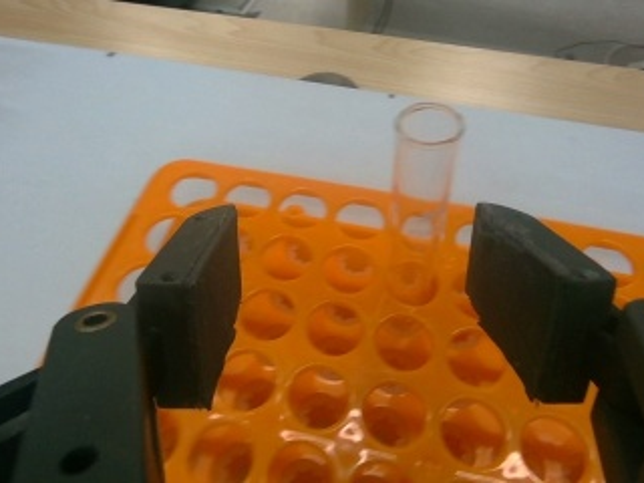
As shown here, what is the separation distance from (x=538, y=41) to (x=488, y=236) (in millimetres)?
1743

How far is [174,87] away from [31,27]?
0.616 feet

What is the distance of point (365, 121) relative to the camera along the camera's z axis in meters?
0.27

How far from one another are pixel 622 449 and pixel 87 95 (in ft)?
1.06

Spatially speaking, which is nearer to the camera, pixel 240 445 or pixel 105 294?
pixel 240 445

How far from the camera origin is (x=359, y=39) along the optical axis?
35.6 cm

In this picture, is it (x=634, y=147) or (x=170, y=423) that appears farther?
(x=634, y=147)

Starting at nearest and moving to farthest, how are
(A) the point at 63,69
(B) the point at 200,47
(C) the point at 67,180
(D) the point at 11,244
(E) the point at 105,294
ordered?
(E) the point at 105,294, (D) the point at 11,244, (C) the point at 67,180, (A) the point at 63,69, (B) the point at 200,47

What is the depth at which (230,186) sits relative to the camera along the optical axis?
6.91 inches

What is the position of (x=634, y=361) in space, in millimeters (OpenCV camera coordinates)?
(45, 17, 63)

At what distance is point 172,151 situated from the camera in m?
0.26

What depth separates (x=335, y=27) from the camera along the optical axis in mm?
1578

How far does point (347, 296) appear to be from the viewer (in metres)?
0.15

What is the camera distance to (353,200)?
0.563 feet

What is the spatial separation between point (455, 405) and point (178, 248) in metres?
0.09

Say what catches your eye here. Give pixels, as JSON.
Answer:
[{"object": "clear glass tube", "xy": [425, 190]}]

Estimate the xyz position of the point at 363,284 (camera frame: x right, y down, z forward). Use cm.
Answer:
(1.4, 1.5, 15.1)

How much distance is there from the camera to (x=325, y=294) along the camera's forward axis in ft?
0.49
